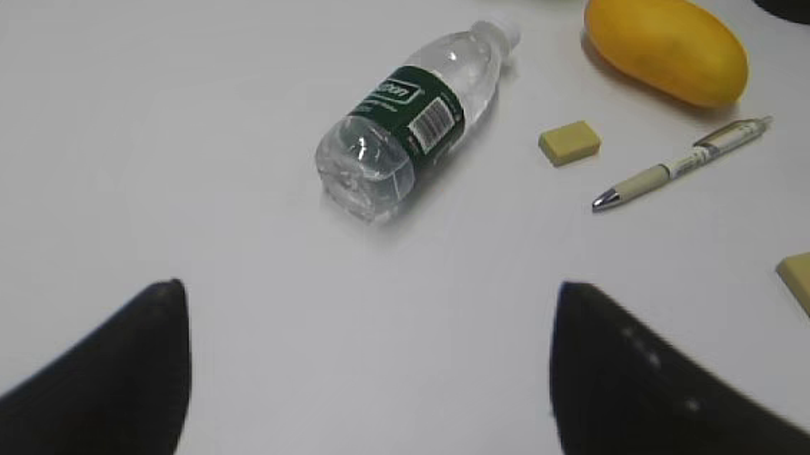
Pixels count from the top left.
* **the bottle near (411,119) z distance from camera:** 39.8 cm
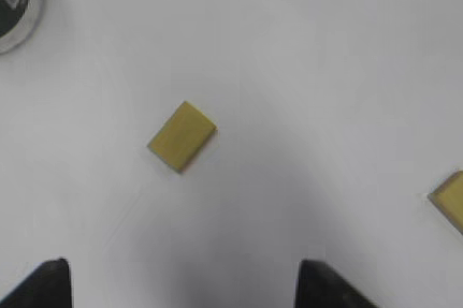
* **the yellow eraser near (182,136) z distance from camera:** 26.8 cm
